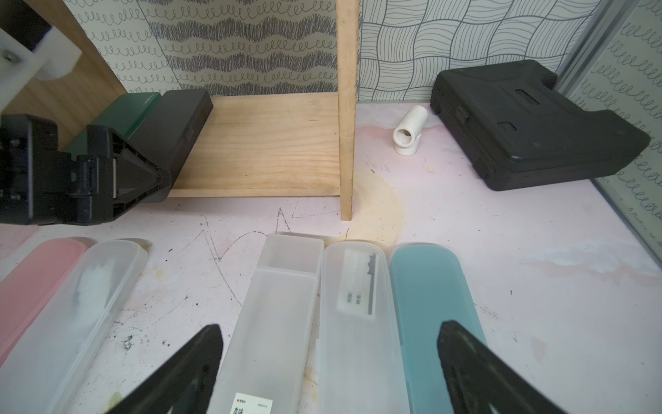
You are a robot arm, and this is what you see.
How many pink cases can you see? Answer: Just one
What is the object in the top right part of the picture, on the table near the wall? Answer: It is a black hard plastic carrying case, like one for a tool.
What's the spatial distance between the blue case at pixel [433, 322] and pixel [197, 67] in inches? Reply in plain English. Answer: As the crow flies, the blue case at pixel [433, 322] to pixel [197, 67] is 24.2 inches.
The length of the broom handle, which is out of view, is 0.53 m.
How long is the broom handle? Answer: 0.53 m
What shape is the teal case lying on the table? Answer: It is a long, flat rectangle with rounded corners.
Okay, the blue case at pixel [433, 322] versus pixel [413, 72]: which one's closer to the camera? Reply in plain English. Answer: Of the blue case at pixel [433, 322] and pixel [413, 72], the lower depth value goes to the blue case at pixel [433, 322].
